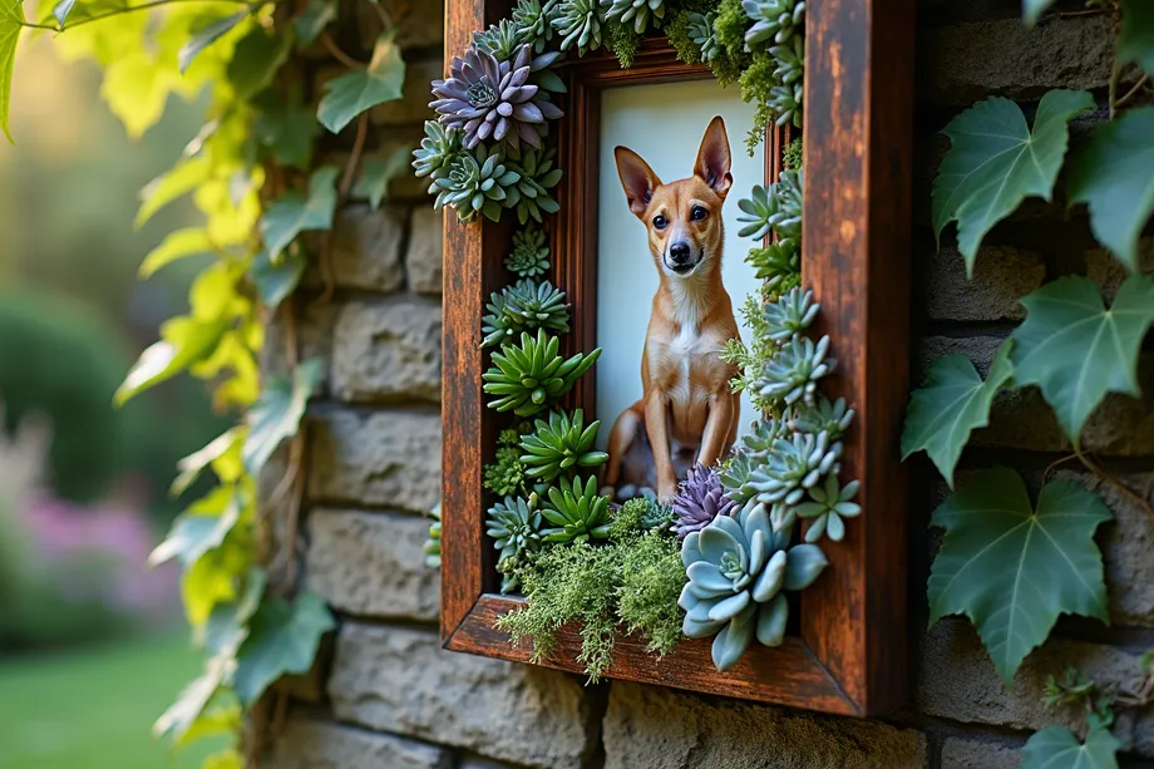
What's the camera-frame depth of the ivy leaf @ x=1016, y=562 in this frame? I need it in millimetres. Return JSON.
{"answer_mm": 839}
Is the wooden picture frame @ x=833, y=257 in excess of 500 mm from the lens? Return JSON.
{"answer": true}
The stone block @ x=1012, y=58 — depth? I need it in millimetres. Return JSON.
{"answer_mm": 879}
